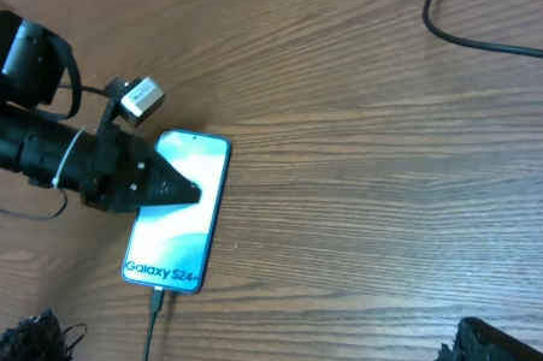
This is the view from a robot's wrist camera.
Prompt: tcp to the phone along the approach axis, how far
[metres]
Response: Approx. 0.261 m.

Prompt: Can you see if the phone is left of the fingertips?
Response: Yes.

